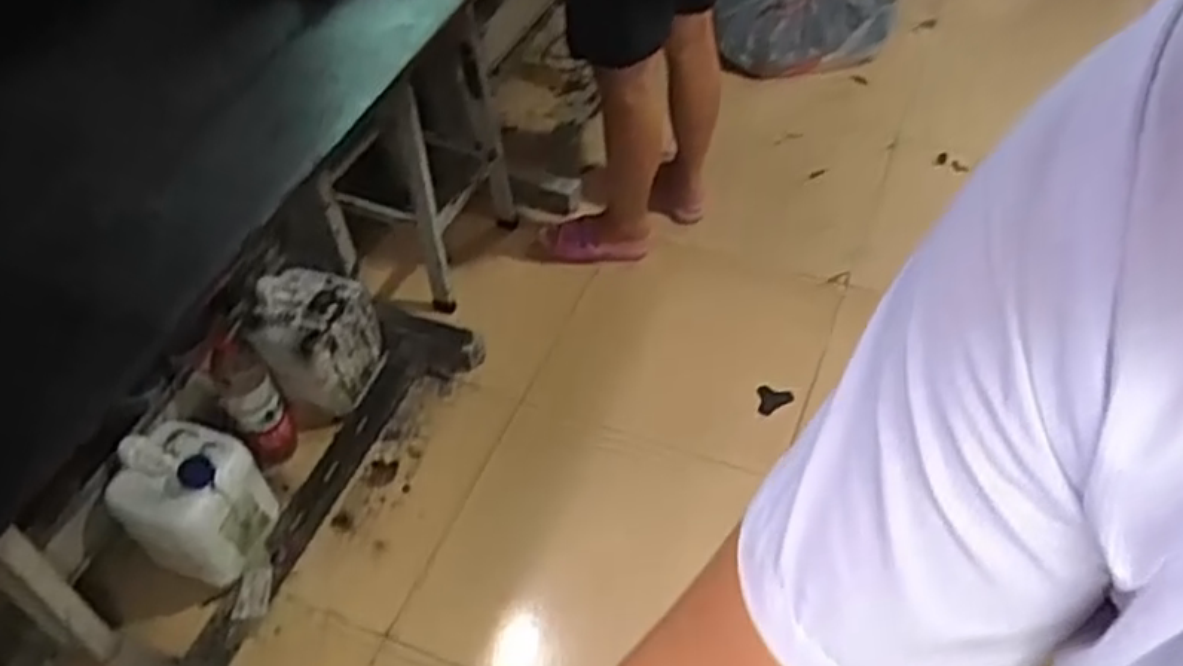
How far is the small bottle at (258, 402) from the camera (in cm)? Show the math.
Edges: (218, 342), (286, 460)
Physical span ≈ 23.7 cm
Span in pixels = √((286 − 218)² + (460 − 342)²) = 136 px
Focal length ≈ 980 px
Distance from the camera = focal length × physical span ÷ span in pixels = 980 × 23.7 ÷ 136 = 170.8 cm
